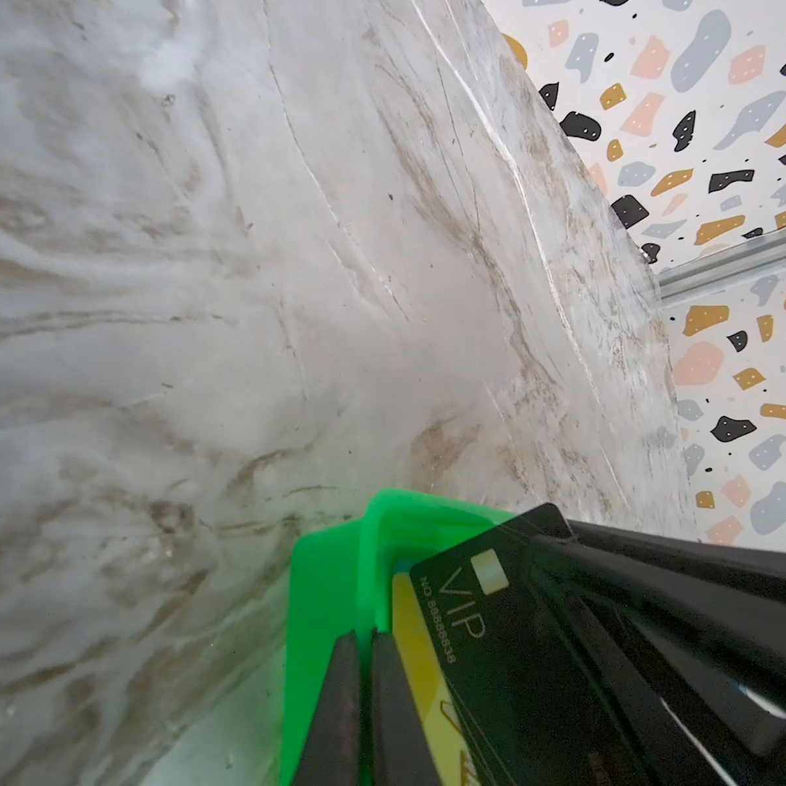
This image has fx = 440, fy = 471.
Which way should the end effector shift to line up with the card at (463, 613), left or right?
Right.
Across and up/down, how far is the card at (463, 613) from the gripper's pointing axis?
30 mm to the right and 23 mm down.
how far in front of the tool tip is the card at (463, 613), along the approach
Approx. 30 mm.
